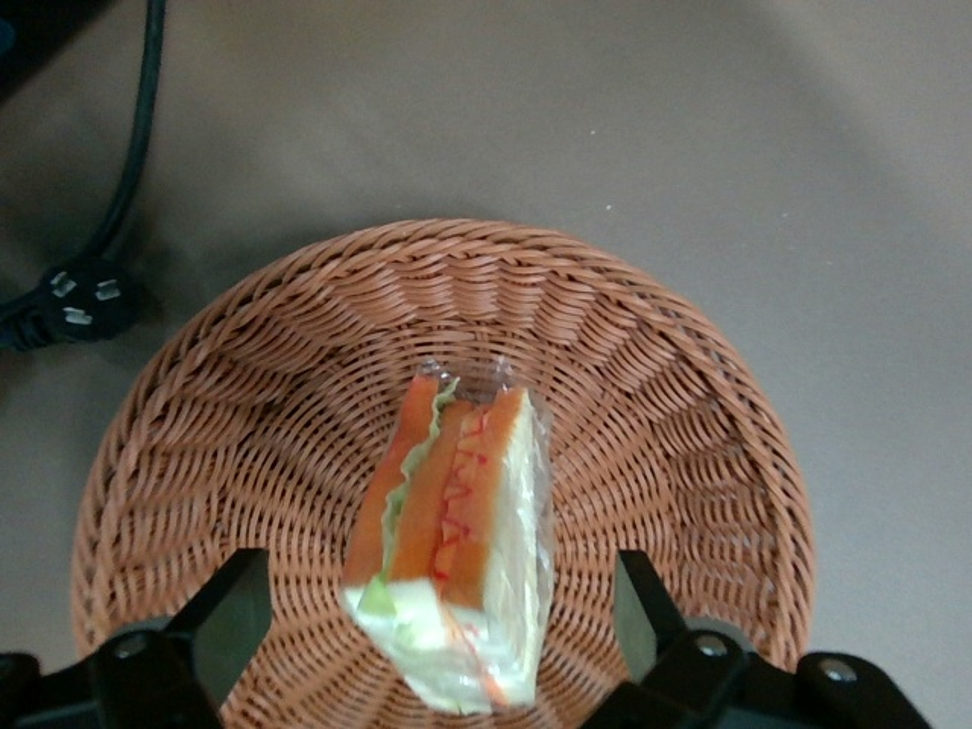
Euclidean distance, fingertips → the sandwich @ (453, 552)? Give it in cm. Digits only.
0.5

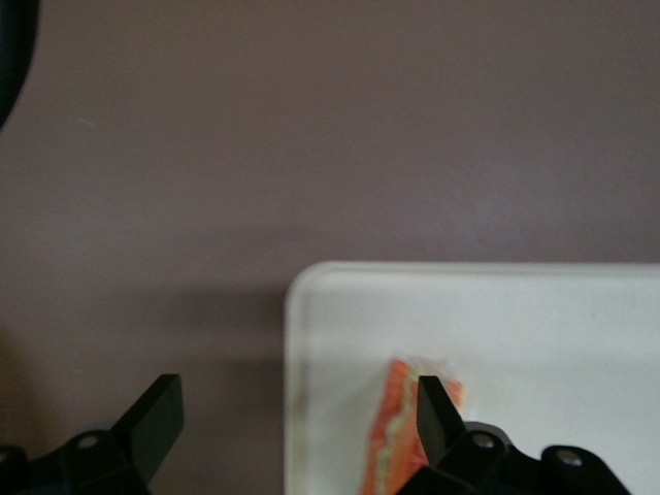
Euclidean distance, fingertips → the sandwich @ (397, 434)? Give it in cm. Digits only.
11.2

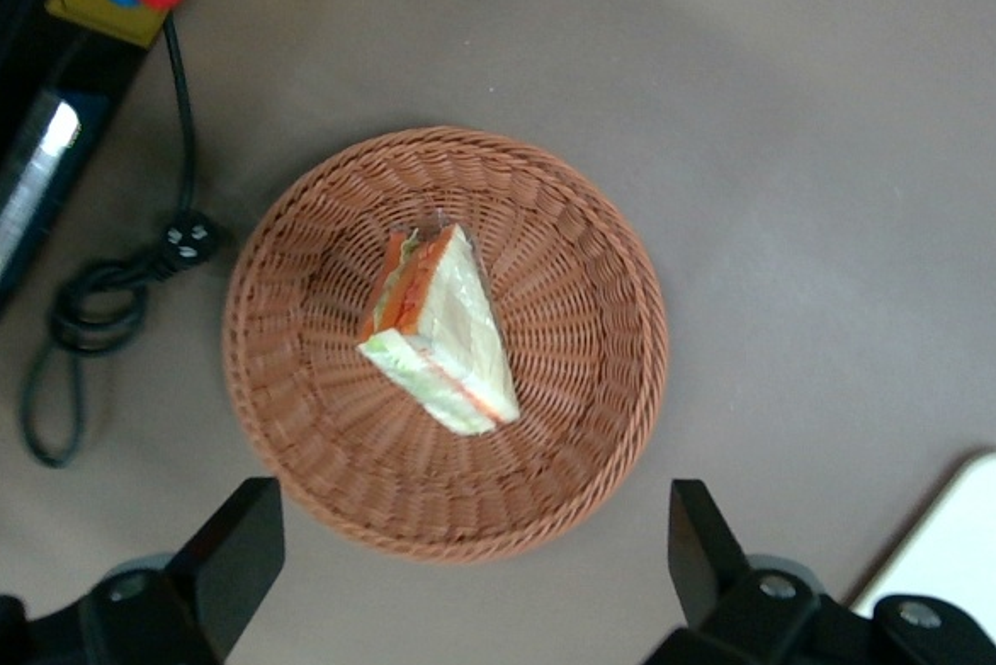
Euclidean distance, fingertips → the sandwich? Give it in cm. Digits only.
20.4

